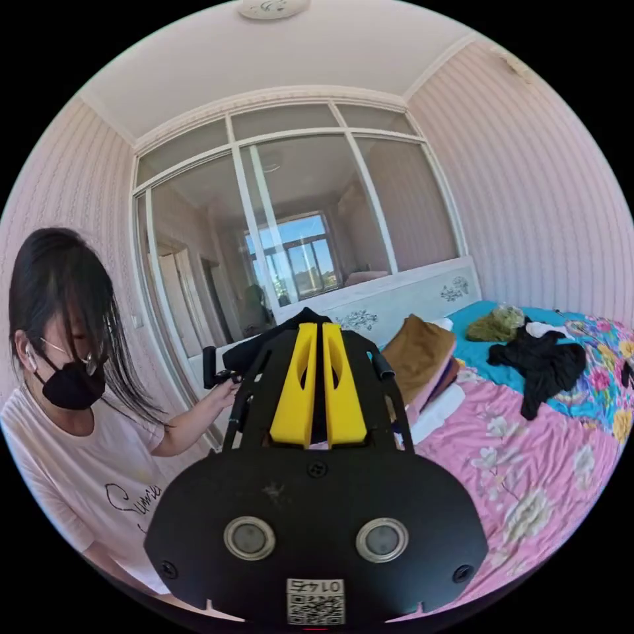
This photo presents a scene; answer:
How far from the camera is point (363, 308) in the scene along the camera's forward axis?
1.002 m

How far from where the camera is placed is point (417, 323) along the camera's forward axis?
0.494m

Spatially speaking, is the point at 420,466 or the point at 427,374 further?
the point at 427,374

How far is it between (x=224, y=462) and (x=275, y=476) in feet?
0.054

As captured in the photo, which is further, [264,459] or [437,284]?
[437,284]

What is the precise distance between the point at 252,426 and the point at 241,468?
0.018 m

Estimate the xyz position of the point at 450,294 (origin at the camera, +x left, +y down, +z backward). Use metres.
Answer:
(-0.897, -0.189, -1.060)

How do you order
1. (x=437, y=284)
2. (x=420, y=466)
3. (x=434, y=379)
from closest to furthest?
1. (x=420, y=466)
2. (x=434, y=379)
3. (x=437, y=284)

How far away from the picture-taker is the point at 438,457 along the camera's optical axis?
1.043 feet

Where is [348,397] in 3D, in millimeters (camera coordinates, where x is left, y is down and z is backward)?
(-12, 30, -70)

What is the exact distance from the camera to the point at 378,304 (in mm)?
1012

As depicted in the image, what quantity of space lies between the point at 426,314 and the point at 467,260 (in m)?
0.595

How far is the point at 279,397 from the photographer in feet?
0.230

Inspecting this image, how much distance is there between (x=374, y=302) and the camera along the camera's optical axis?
1007mm

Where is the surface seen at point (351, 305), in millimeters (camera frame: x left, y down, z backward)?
(-179, -94, -988)

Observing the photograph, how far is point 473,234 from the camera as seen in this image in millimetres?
985

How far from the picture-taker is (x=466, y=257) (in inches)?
42.23

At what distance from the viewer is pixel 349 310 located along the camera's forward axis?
99.1 centimetres

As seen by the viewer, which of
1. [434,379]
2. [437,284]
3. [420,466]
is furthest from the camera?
[437,284]

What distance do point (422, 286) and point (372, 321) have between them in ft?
1.348

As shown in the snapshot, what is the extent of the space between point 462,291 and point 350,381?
144.6cm

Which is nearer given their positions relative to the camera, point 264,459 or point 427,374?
point 264,459

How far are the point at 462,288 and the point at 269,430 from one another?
4.880 feet
